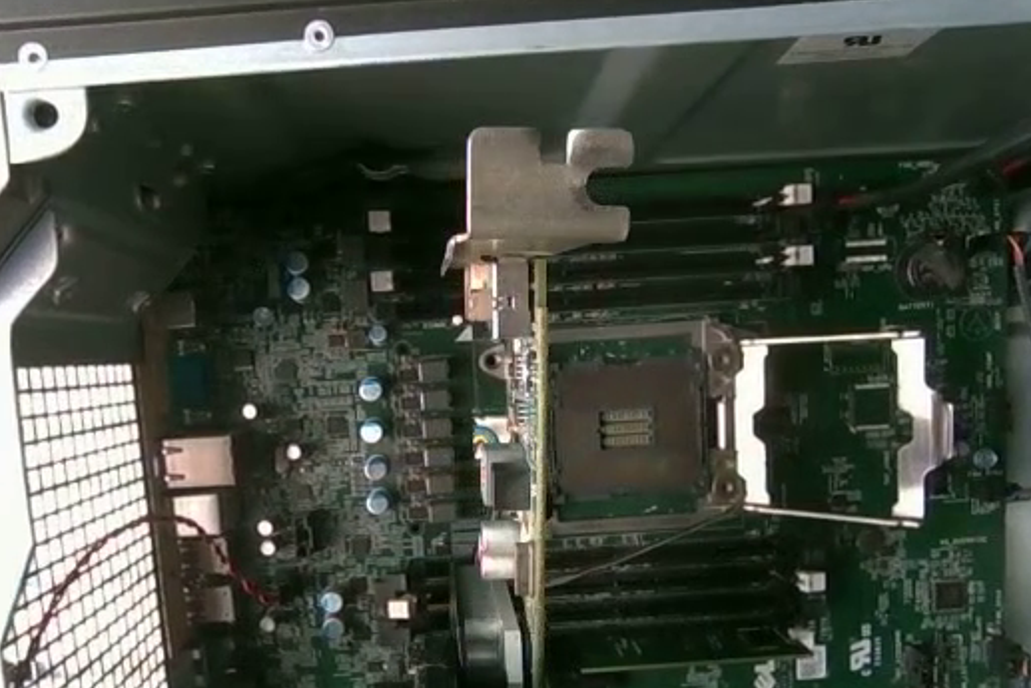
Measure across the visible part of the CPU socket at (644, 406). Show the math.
Real size ≈ 7.5 cm
Opposite edges: (642, 323), (648, 527)
Apparent size = √((648 − 642)² + (527 − 323)²) = 204 px
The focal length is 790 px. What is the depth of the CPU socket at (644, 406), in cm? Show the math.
Depth = focal length × real size / apparent size = 790 × 7.5 / 204 = 29.0 cm
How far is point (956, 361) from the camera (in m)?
0.288
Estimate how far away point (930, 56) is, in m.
0.183
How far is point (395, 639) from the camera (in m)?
0.282
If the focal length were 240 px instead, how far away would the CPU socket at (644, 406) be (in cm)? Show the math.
Depth = focal length × real size / apparent size = 240 × 7.5 / 204 = 8.8 cm
